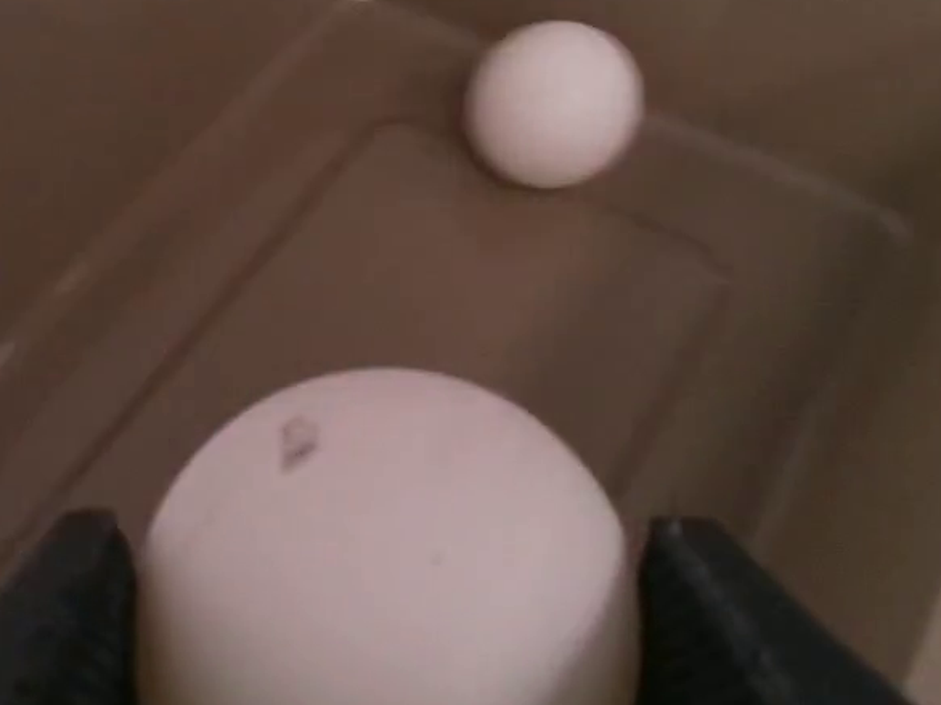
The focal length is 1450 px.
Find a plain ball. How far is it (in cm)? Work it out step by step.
Location: (551, 106)
Opposite edges: (466, 105), (641, 105)
Span in pixels = 641 - 466 = 175 px
Real span ≈ 4.2 cm
Depth = focal length * real span / span in pixels = 1450 * 4.2 / 175 = 34.8 cm
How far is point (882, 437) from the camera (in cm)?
28.9
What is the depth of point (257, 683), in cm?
9.7
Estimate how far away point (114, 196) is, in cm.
33.7
